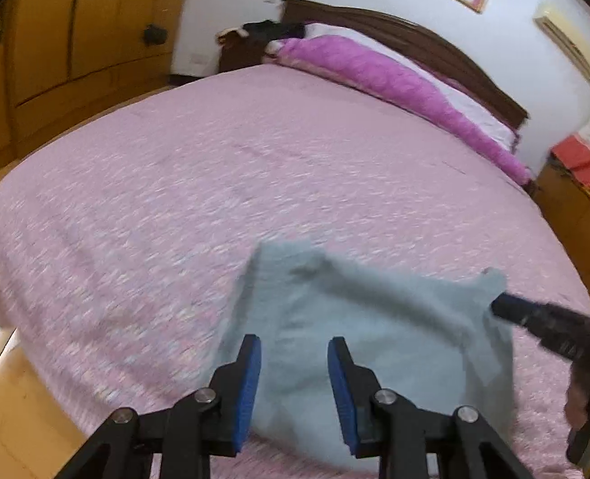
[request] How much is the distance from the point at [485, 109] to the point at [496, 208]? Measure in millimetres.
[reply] 1478
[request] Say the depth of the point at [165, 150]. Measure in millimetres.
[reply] 348
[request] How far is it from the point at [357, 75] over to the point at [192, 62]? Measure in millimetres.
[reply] 1536
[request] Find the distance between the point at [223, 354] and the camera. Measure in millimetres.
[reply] 182
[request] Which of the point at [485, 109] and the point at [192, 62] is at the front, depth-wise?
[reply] point at [485, 109]
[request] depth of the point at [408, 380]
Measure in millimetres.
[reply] 183
